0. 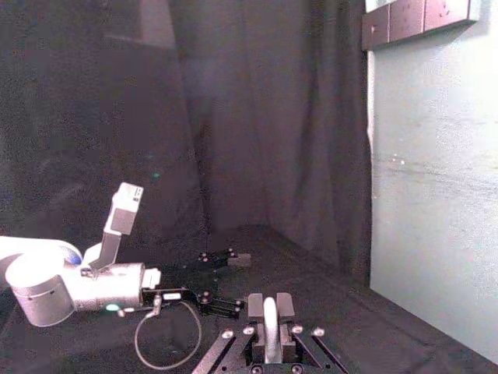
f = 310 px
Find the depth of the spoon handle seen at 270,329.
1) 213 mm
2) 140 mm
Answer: 2)
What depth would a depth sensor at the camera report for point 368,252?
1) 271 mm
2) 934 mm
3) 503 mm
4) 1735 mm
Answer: 2)
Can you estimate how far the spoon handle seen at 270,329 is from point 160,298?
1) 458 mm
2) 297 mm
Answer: 2)
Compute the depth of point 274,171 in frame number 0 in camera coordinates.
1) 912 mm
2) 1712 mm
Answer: 1)
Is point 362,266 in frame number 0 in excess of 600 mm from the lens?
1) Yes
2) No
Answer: 1)
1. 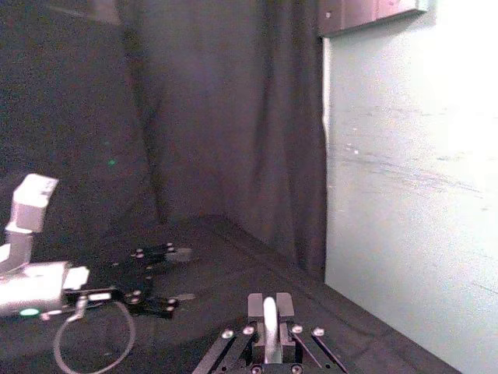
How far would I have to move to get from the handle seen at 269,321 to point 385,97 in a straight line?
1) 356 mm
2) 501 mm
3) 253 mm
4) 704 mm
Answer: 4)
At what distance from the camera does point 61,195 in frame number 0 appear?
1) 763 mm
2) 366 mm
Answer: 1)
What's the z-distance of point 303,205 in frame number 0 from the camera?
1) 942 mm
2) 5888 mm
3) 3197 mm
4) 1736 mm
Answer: 1)
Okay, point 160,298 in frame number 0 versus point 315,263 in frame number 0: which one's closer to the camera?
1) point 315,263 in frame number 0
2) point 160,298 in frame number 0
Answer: 2)
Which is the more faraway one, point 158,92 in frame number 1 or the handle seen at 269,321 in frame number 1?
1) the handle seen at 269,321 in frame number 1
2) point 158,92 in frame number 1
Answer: 2)
